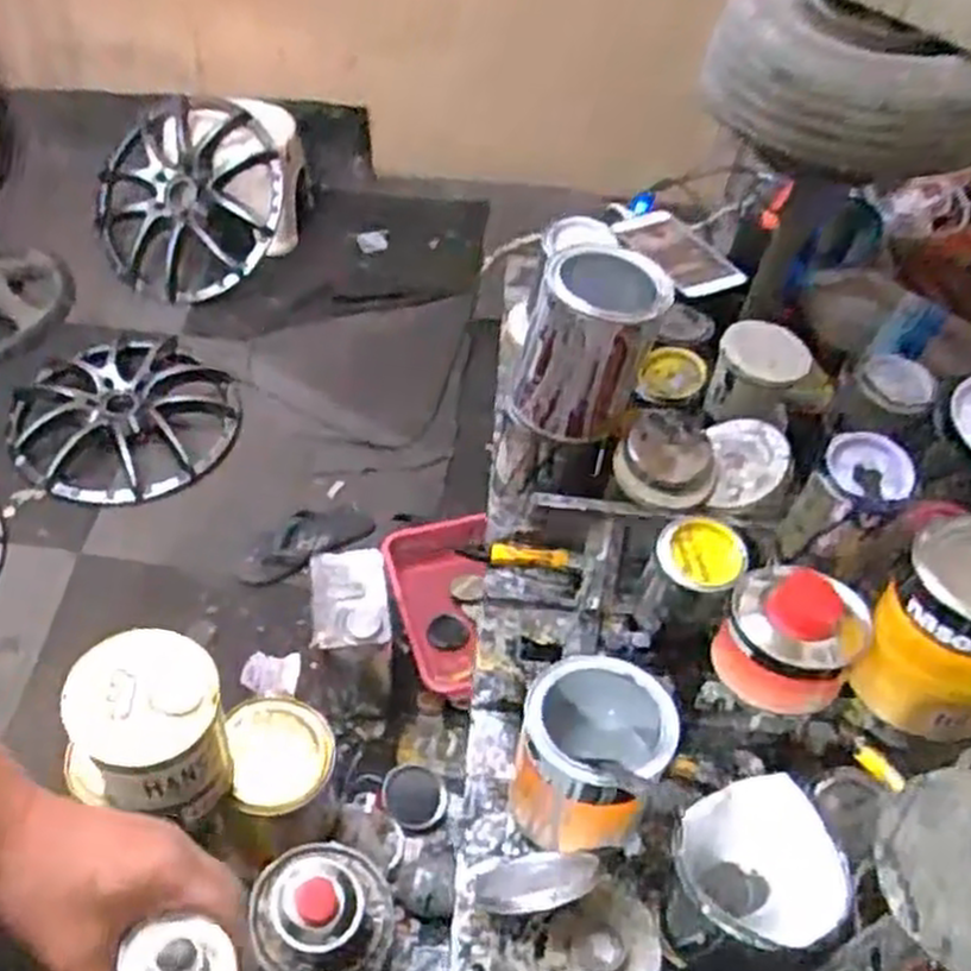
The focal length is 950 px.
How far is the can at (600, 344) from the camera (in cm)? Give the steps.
Edges: (620, 247), (555, 443)
Actual span ≈ 18.6 cm
Apparent span = √((620 - 555)² + (443 - 247)²) = 206 px
Depth = focal length × actual span / apparent span = 950 × 18.6 / 206 = 85.8 cm
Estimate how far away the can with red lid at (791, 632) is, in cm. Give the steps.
Edges: (824, 574), (749, 710)
Actual span ≈ 12.4 cm
Apparent span = √((824 - 749)² + (710 - 574)²) = 155 px
Depth = focal length × actual span / apparent span = 950 × 12.4 / 155 = 76.0 cm
